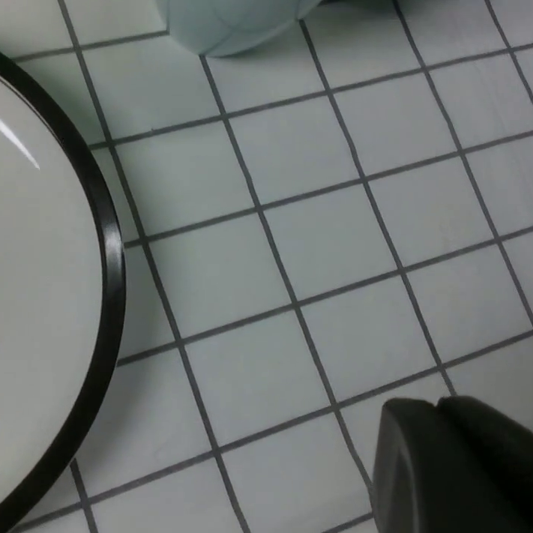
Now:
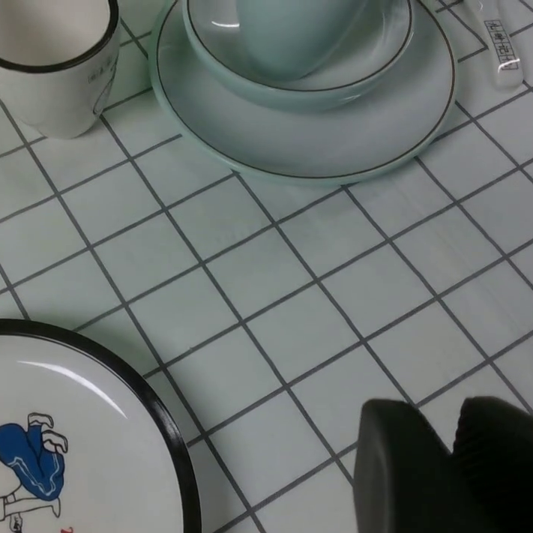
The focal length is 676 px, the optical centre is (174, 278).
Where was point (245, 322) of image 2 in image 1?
[228, 118]
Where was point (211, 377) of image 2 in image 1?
[170, 173]
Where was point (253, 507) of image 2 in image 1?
[183, 338]
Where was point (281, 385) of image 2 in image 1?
[253, 206]
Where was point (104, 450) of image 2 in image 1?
[9, 223]
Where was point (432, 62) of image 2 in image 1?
out of view
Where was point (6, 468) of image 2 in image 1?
out of view
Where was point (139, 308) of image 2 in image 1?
[94, 60]
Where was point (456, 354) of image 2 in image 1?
[464, 223]
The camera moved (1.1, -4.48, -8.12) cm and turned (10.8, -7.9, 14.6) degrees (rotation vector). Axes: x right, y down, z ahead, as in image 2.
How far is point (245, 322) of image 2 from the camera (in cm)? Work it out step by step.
Match in image 1: (228, 118)
Lens distortion: small
Corrected for the turn = (228, 118) rotated by (-10.8, 7.9, -14.6) degrees = (294, 226)
Parallax in y = 226 − 322 = -96 px
Pixels from centre = 226 − 278 = -52 px
Depth = (focal length × move down − pixels from centre × move ahead) ÷ parallax = (676 × (-4.48) − (-52) × (-8.12)) ÷ (-96) = (-3028.48 − 422.24) ÷ (-96) = -3450.72 ÷ (-96) = 35.9 cm
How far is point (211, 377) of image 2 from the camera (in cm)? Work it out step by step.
Match in image 1: (170, 173)
Lens distortion: small
Corrected for the turn = (170, 173) rotated by (-10.8, 7.9, -14.6) degrees = (252, 292)
Parallax in y = 292 − 377 = -85 px
Pixels from centre = 292 − 278 = 14 px
Depth = (focal length × move down − pixels from centre × move ahead) ÷ parallax = (676 × (-4.48) − 14 × (-8.12)) ÷ (-85) = (-3028.48 − (-113.68)) ÷ (-85) = -2914.8 ÷ (-85) = 34.3 cm
